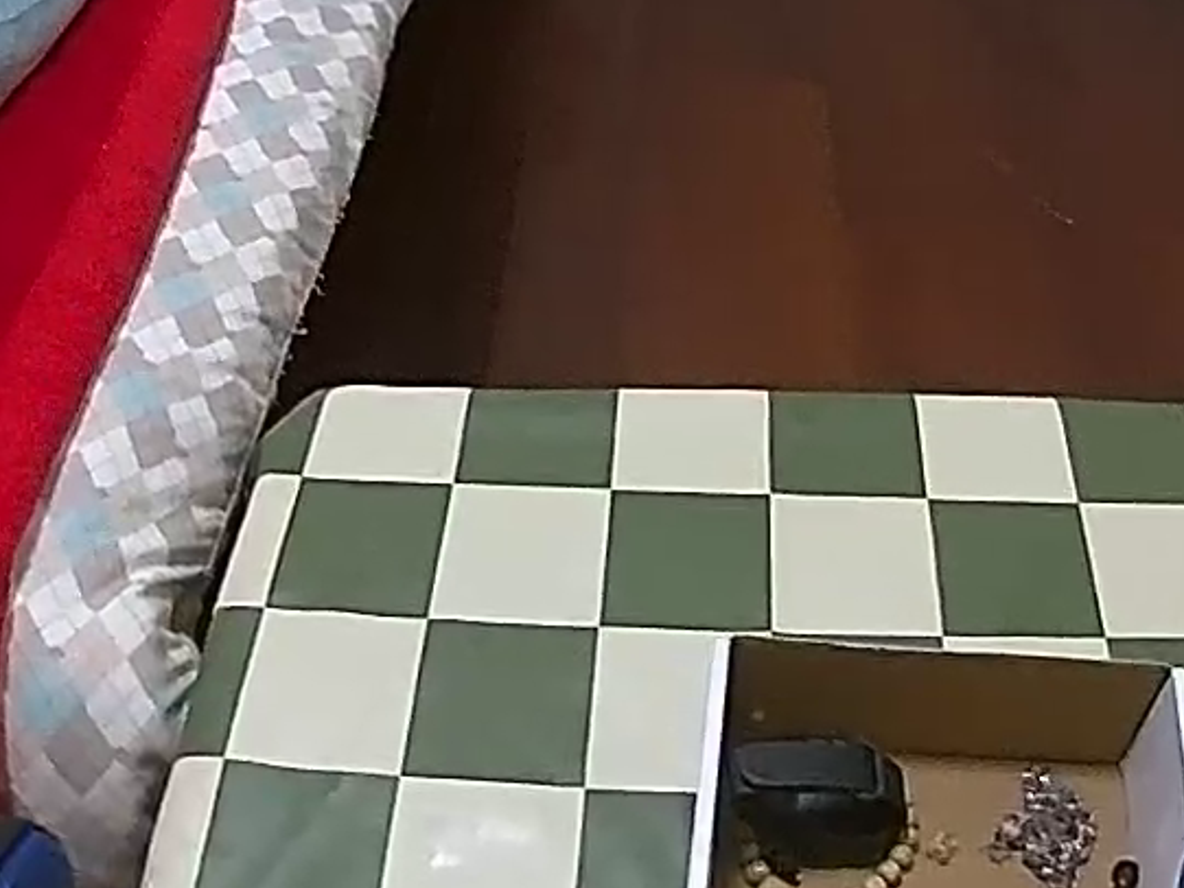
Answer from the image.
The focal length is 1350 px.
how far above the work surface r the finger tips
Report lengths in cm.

To bring its tips level with the work surface, the hand must descend 35.3 cm.

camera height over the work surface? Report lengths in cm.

The camera is 47.1 cm above the work surface.

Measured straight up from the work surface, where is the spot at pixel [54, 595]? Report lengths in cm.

Relative to the work surface, the height of the spot at pixel [54, 595] is 2.0 cm.

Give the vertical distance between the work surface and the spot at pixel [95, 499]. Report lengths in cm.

Relative to the work surface, the height of the spot at pixel [95, 499] is 1.9 cm.

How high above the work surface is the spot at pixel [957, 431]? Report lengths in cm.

Measured up from the work surface, the spot at pixel [957, 431] is at 0.0 cm.

